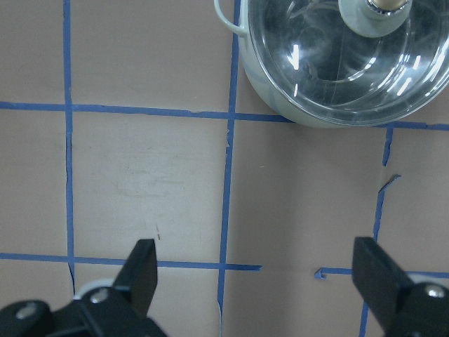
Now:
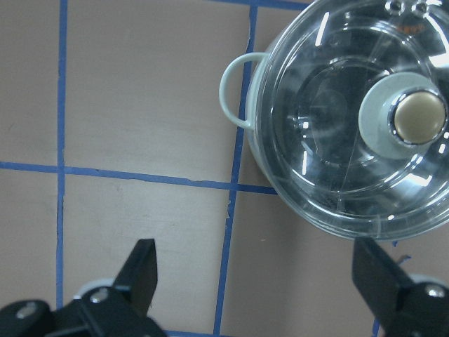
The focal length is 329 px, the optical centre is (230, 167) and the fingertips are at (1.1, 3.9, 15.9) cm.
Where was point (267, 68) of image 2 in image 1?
out of view
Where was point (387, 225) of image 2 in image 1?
[380, 113]
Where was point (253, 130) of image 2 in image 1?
[247, 33]
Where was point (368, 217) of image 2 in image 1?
[361, 109]
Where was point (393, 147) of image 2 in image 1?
[370, 24]
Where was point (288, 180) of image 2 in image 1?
[282, 76]
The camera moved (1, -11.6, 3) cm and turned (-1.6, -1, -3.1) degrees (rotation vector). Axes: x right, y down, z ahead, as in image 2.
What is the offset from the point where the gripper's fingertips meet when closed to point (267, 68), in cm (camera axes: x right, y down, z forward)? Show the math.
Same point in image 1: out of view, so can't triangulate
Depth by eye ≈ 29.4 cm
Right of the camera = (x - centre x) × depth / focal length = (267 - 230) × 29.4 / 329 = 3.3 cm
Down from the camera = (y - centre y) × depth / focal length = (68 - 167) × 29.4 / 329 = -8.8 cm
From the fingertips = (right, down, depth) - fingertips = (3.3, -8.8, 29.4) - (1.1, 3.9, 15.9) = (2.2, -12.7, 13.5) cm
Between the fingers? no
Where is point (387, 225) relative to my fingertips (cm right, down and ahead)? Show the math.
Same point in image 1: (380, 113)
Lens distortion: small
Corrected for the turn = (380, 113) rotated by (1.6, 1, 3.1) degrees = (391, 112)
Parallax in y = 112 - 225 = -113 px
Pixels from centre = 112 - 167 = -55 px
Depth = (focal length × move down - pixels from centre × move ahead) / parallax = (329 × (-11.6) - (-55) × 3) / (-113) = (-3816.4 - (-165)) / (-113) = -3651.4 / (-113) = 32.3 cm
Right of the camera = (x - centre x) × depth / focal length = (387 - 230) × 32.3 / 329 = 15.4 cm
Down from the camera = (y - centre y) × depth / focal length = (225 - 167) × 32.3 / 329 = 5.7 cm
From the fingertips = (right, down, depth) - fingertips = (15.4, 5.7, 32.3) - (1.1, 3.9, 15.9) = (14.3, 1.8, 16.4) cm
Between the fingers? no
